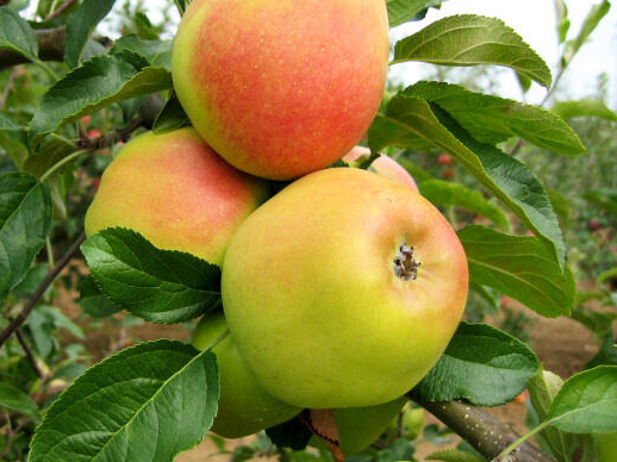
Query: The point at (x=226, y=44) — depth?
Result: about 311 millimeters
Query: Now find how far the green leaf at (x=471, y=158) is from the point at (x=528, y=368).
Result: about 82 millimeters
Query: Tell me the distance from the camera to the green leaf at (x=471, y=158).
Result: about 307 millimeters
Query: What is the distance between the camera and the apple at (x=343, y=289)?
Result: about 276 millimeters
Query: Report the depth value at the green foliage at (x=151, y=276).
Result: about 309 millimeters
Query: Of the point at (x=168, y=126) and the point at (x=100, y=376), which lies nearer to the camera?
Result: the point at (x=100, y=376)
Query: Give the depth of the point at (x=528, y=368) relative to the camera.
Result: about 326 millimeters
